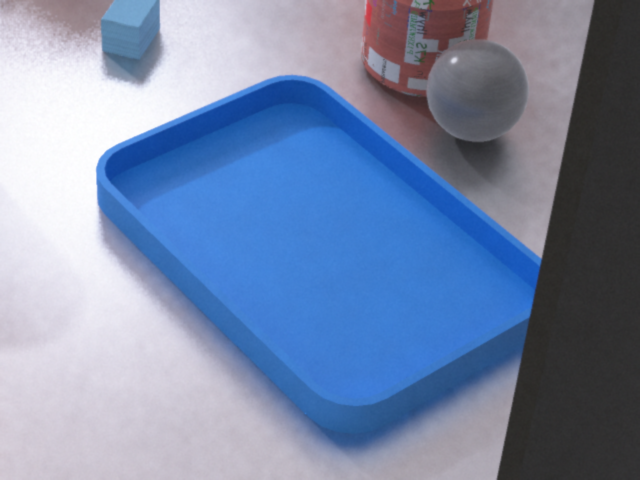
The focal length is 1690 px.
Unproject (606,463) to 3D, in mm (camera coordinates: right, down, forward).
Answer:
(113, 88, 667)

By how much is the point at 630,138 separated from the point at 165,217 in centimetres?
57.9

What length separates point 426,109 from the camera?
1143mm

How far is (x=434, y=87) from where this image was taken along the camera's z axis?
42.95 inches

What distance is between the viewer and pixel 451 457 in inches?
36.18

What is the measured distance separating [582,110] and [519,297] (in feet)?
1.817

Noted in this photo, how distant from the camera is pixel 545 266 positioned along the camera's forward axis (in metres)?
0.503

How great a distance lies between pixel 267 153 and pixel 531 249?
18.2 cm

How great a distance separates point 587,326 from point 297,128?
583 mm

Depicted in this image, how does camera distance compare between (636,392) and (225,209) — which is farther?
(225,209)

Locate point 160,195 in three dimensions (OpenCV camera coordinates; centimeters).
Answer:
(-10.0, -2.8, 105.8)

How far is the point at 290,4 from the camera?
4.015ft

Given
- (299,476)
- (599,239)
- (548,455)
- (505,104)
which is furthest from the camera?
(505,104)

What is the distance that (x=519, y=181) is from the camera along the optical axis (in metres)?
1.093

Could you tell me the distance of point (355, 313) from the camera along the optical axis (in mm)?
991

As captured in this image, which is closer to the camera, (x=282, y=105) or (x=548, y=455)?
(x=548, y=455)

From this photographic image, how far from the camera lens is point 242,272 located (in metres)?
1.011
